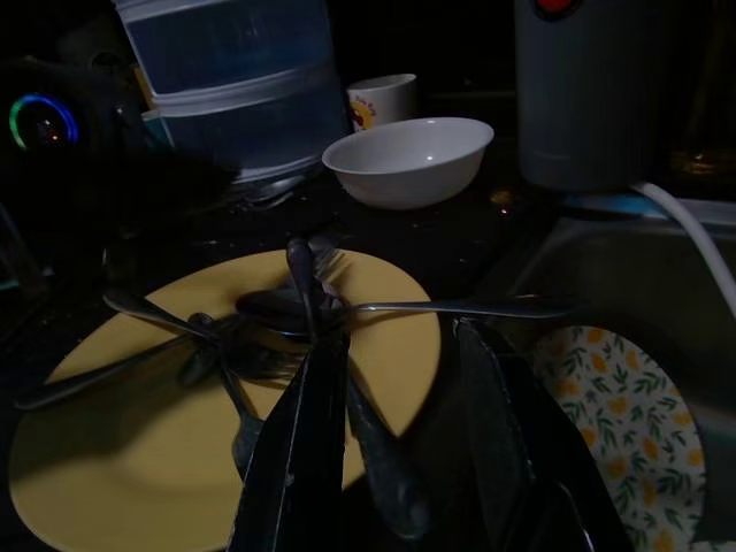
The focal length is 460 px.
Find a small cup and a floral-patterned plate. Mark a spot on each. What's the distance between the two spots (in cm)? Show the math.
Small cup: at (382, 100), depth ≈ 51.8 cm
Floral-patterned plate: at (629, 413), depth ≈ 38.0 cm
Gap across the image ≈ 37.0 cm
Depth gap = 51.8 - 38.0 = 13.8 cm
Total distance = √(gap across the image² + depth gap²) = √(37.0² + 13.8²) = 39.5 cm
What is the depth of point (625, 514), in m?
0.342
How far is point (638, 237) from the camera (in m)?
0.377
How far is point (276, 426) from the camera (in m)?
0.076
